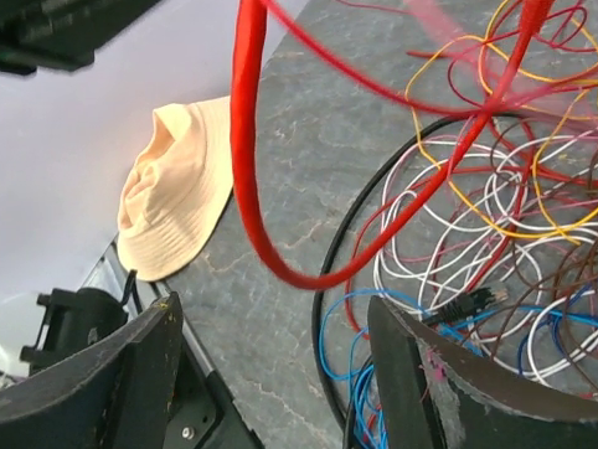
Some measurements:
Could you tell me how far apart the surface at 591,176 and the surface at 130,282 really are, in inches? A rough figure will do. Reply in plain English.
Around 17 inches, point to point.
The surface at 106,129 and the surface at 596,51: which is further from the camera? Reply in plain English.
The more distant is the surface at 106,129.
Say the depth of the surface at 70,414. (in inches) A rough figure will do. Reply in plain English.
Its depth is about 3 inches.
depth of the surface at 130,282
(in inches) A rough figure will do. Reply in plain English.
The surface at 130,282 sits about 20 inches away.
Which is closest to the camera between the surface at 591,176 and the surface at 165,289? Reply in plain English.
That's the surface at 591,176.
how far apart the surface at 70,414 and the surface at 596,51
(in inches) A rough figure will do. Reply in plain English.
Estimated: 15 inches.
